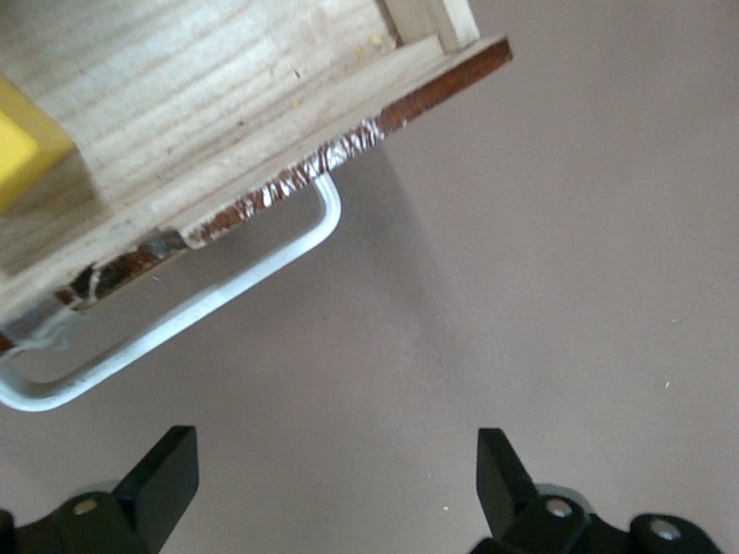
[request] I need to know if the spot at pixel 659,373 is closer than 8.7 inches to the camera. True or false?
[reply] False
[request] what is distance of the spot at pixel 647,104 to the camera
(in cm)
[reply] 42.1 centimetres
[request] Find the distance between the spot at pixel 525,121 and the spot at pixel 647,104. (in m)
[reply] 0.125 metres
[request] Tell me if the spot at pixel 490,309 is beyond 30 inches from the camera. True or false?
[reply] False
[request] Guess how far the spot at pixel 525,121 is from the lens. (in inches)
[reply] 15.3 inches
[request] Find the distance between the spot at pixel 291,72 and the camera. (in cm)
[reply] 22.0 centimetres
